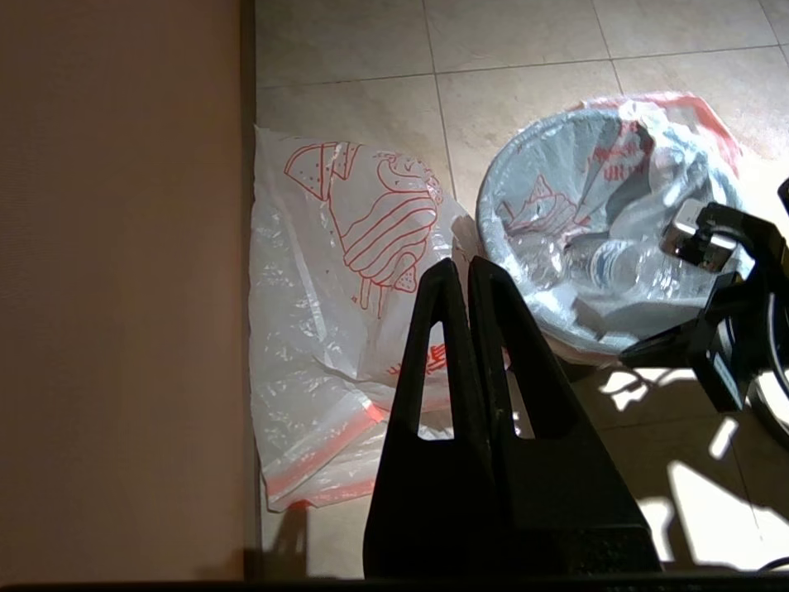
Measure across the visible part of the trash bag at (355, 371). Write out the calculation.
Actual span ≈ 41.7 cm
Opposite edges: (348, 498), (369, 147)
Apparent span = sqrt((369 - 348)^2 + (498 - 147)^2) = 352 px
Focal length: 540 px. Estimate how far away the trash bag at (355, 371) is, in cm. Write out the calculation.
Depth = focal length * actual span / apparent span = 540 * 41.7 / 352 = 64.0 cm
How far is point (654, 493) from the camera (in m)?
0.69
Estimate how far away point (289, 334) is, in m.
0.63
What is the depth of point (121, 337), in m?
0.32
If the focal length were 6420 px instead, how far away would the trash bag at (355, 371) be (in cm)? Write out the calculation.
Depth = focal length * actual span / apparent span = 6420 * 41.7 / 352 = 760.6 cm
